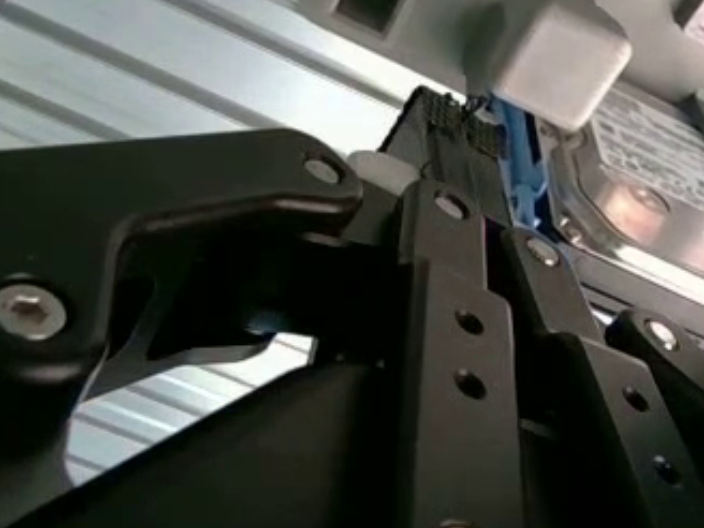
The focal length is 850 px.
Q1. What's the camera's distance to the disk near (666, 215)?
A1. about 0.263 metres

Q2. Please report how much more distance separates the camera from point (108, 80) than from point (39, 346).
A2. about 0.319 metres

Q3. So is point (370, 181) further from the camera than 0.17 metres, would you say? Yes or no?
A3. no

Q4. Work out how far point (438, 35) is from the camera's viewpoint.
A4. about 0.355 metres

